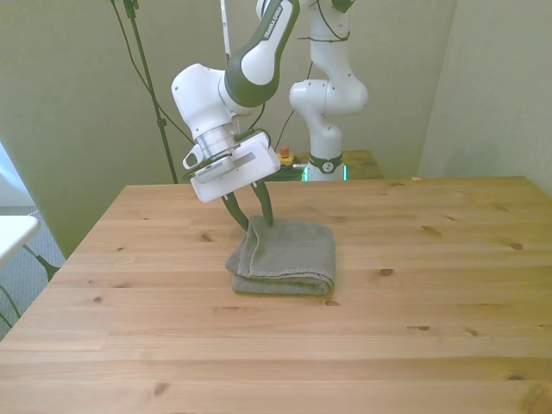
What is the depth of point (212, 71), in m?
0.68
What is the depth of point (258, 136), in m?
0.65
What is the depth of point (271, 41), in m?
0.62
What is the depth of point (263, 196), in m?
0.69
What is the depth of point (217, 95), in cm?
66.7
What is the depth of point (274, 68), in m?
0.61
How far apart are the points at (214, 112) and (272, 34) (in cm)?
17.8
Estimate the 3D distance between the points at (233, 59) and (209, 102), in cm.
9.3
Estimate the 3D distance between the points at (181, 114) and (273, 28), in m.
0.24
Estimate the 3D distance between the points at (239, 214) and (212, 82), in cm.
27.1
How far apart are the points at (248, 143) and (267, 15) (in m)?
0.24
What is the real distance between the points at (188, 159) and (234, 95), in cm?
17.0
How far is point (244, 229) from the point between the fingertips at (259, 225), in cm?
3.3
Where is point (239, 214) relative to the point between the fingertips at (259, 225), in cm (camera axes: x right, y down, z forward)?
-4.3, -2.4, 0.3
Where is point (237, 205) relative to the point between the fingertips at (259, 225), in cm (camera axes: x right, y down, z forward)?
-4.7, -4.2, 0.8
